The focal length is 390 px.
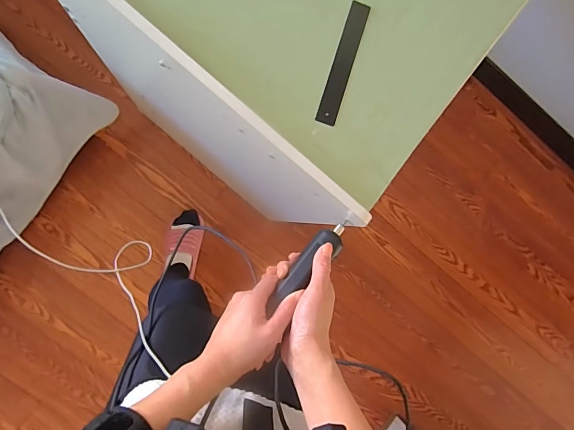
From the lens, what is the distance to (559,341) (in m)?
1.327

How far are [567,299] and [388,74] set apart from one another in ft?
4.144

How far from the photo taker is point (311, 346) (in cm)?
38.1

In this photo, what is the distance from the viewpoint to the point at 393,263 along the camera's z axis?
124.4 centimetres

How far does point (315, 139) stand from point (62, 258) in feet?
2.991

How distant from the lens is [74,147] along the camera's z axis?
36.99 inches

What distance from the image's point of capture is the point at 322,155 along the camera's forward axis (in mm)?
459

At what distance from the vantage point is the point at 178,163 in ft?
3.705

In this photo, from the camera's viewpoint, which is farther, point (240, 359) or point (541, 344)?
point (541, 344)

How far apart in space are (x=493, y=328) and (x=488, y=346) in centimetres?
6.0

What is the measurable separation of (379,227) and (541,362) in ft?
2.338

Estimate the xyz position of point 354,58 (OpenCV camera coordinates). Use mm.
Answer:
(81, -190, 467)

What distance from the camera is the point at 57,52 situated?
42.63 inches

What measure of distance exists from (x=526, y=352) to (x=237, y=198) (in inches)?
42.13

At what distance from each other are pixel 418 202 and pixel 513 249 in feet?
1.218

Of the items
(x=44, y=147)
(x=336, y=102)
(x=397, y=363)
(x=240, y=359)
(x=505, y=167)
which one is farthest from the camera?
(x=505, y=167)

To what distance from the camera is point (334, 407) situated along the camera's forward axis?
35.5 centimetres

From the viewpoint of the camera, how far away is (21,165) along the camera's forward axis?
79.6 cm

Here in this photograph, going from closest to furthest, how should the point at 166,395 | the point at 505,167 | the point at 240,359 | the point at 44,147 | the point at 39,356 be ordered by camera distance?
the point at 166,395 < the point at 240,359 < the point at 44,147 < the point at 39,356 < the point at 505,167

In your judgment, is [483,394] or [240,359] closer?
[240,359]

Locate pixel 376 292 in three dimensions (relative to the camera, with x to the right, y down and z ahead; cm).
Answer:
(28.1, 24.4, 125.1)

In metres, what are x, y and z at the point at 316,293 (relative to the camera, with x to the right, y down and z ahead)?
(0.030, 0.079, 0.400)

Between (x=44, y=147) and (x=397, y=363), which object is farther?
(x=397, y=363)
